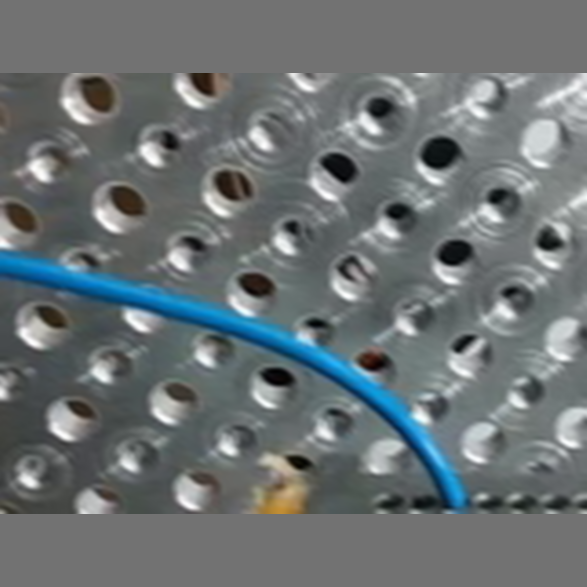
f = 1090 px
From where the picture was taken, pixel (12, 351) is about 22.4 centimetres away.
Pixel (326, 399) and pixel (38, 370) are 5.6 centimetres apart.
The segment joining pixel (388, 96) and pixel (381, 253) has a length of 3.0 centimetres.
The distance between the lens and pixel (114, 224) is 21.5 centimetres.
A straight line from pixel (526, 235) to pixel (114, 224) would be 7.8 centimetres long.
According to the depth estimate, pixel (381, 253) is 21.3 centimetres from the camera.
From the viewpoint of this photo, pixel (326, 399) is 22.3 centimetres away.
